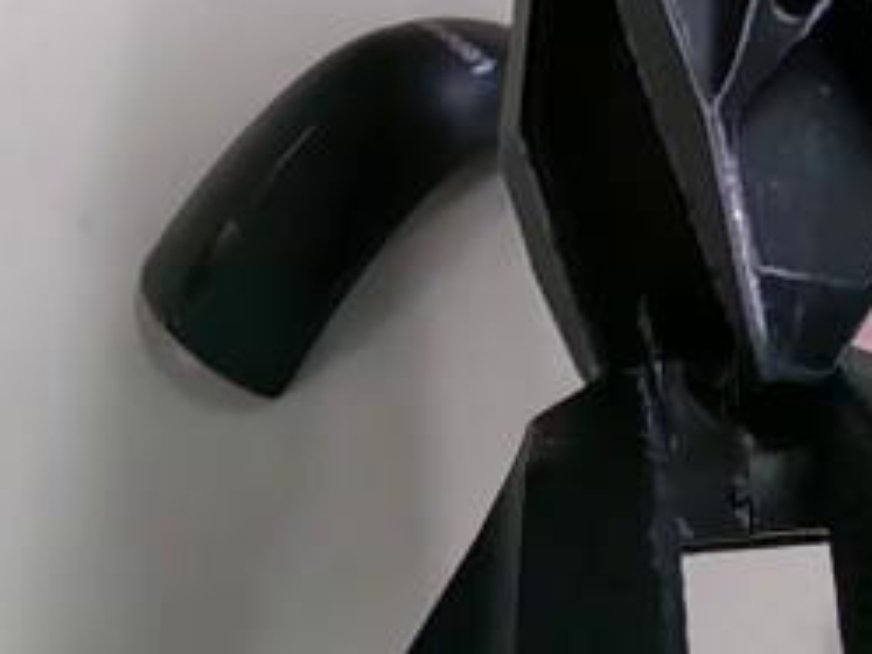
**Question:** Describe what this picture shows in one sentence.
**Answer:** A black gripper at the right of the view is beside a glossy, curved black object that looks like a computer mouse, on a plain pale surface.

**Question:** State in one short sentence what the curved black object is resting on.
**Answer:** The curved black object is on a plain, pale surface.

**Question:** Judging by the image, how wide do you think the smooth curved black mouse cover located at (316, 215) is in cm? Digits only.
**Answer:** 4.1

**Question:** What's the physical length of the smooth curved black mouse cover located at (316, 215) in cm? Digits only.
**Answer:** 9.6

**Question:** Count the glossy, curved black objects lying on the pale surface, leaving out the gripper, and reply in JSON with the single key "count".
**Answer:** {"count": 1}

